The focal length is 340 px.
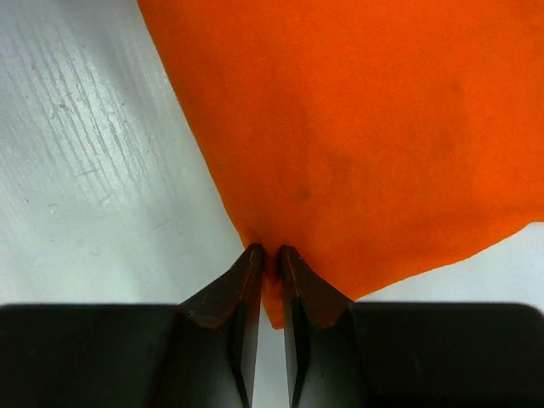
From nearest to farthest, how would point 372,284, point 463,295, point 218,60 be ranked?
point 218,60 < point 372,284 < point 463,295

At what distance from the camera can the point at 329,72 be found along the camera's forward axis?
0.134m

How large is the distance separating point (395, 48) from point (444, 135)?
44mm

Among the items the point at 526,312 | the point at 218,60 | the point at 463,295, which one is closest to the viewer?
the point at 526,312

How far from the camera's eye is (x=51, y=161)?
136 mm

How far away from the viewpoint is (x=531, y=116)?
147 millimetres

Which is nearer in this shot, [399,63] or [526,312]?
[526,312]

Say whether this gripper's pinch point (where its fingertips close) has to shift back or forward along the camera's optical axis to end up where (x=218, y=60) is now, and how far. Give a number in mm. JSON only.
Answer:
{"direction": "back", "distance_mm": 19}

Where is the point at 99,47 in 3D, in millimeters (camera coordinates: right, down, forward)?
(-66, -61, 129)

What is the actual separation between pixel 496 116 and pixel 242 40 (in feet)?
0.378

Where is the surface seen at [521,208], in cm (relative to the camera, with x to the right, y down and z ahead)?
(11.6, 0.3, 15.3)

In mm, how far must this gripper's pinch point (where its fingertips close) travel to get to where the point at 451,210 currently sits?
84

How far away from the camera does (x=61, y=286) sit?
147 mm

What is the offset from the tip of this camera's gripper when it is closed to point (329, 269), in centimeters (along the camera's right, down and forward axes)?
(2.7, 0.9, 0.1)

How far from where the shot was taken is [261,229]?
14.6 cm

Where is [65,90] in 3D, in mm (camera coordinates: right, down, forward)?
(-81, -44, 131)

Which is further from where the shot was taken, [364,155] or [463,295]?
[463,295]

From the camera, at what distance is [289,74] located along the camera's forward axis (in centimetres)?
13.3

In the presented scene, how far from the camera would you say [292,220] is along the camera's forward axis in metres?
0.145

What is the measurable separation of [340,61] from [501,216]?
102mm

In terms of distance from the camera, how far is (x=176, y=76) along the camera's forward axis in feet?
0.432

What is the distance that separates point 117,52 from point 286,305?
11.7 cm

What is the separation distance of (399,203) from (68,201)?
142 millimetres

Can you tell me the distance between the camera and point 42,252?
14.3cm

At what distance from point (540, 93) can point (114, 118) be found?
0.183 meters

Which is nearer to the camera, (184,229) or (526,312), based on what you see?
(526,312)

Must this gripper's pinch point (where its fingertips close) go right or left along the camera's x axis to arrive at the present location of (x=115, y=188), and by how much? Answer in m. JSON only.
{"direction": "left", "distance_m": 0.065}
